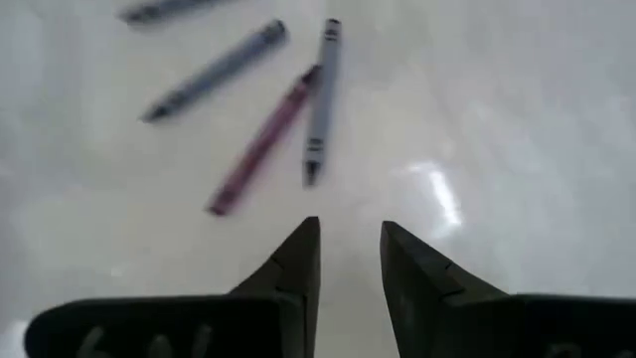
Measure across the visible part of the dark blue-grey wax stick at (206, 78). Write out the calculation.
Real span ≈ 9.4 cm
Edges: (147, 120), (284, 26)
Span in pixels = √((284 − 147)² + (120 − 26)²) = 166 px
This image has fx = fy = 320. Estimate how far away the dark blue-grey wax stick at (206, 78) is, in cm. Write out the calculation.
Depth = focal length × real span ÷ span in pixels = 320 × 9.4 ÷ 166 = 18.1 cm
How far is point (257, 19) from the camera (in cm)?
18.9
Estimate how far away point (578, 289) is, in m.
0.13
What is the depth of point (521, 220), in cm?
14.0
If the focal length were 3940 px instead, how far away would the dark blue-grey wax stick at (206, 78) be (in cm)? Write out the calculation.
Depth = focal length × real span ÷ span in pixels = 3940 × 9.4 ÷ 166 = 223.1 cm
